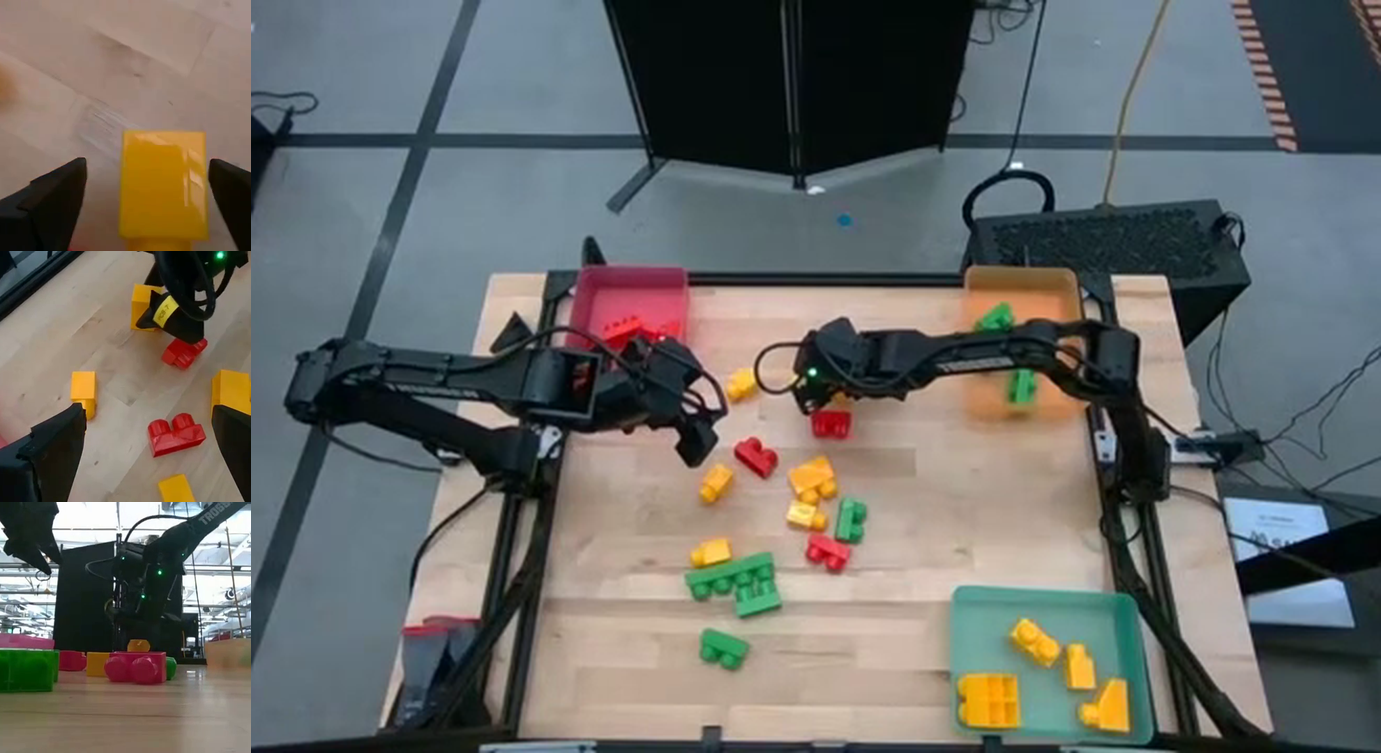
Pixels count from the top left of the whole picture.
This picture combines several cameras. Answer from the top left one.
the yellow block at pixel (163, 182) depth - 3 inches
